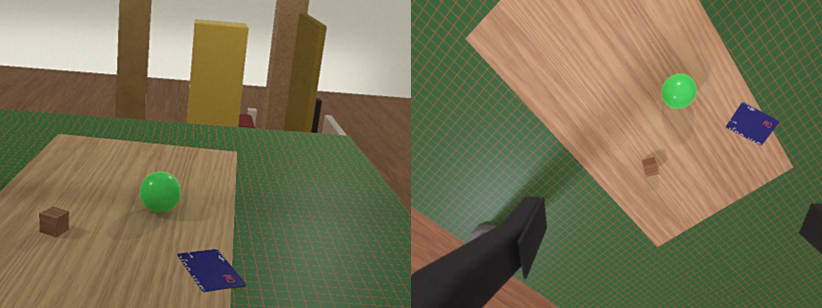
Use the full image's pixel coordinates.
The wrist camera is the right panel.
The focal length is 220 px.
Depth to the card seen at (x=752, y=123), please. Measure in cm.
Roughly 42.1cm.

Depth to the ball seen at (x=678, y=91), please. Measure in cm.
Roughly 34.7cm.

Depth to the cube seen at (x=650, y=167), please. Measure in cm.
Roughly 42.7cm.

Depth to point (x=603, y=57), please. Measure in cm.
Roughly 38.1cm.

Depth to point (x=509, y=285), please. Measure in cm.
Roughly 169.0cm.

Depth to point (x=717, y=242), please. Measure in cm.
Roughly 52.4cm.

